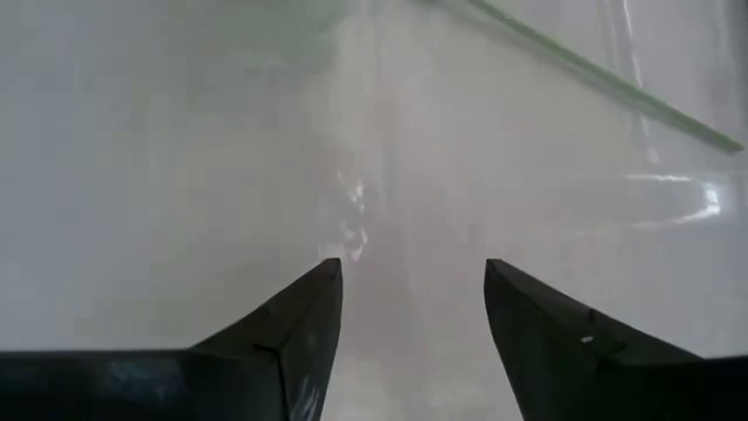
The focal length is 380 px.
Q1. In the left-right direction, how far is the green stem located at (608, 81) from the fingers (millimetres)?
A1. Should be 130 millimetres right.

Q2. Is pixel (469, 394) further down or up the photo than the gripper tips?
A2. Pixel (469, 394) is further down in the photo.

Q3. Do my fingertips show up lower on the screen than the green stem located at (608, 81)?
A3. Yes.

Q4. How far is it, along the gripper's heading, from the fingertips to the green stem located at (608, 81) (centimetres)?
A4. About 14.7 centimetres.

